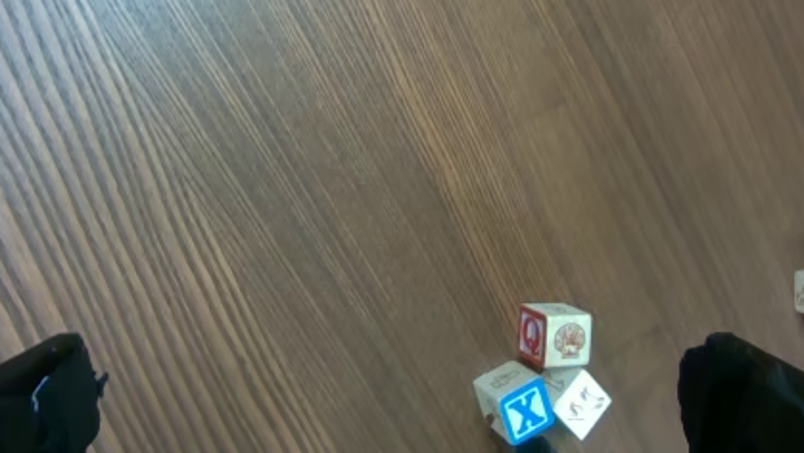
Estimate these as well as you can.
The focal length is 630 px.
How wide is the horse cube at (557, 327), for grasping purposes? Measure in inches. 1.5 inches.
How far off is the horse cube at (557, 327) from whoever took this picture? Measure in inches. 13.8 inches.
